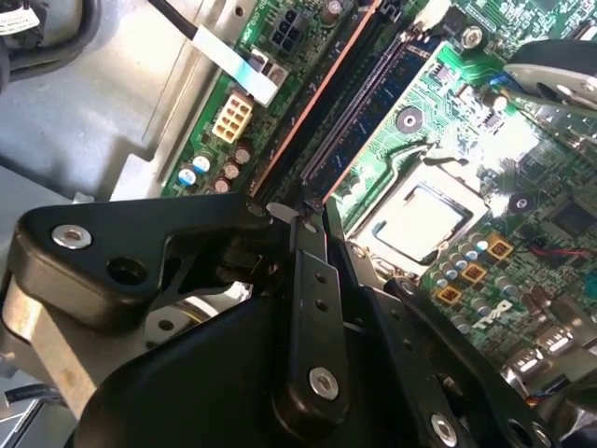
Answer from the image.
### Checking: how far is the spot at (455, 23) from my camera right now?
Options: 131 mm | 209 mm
131 mm

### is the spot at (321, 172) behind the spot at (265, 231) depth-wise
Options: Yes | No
Yes

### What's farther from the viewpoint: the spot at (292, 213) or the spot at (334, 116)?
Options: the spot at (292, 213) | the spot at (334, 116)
the spot at (334, 116)

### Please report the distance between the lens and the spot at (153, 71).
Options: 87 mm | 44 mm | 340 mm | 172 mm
172 mm

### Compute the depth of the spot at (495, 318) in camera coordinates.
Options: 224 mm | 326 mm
224 mm

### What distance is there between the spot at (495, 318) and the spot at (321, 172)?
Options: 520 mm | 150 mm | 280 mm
150 mm

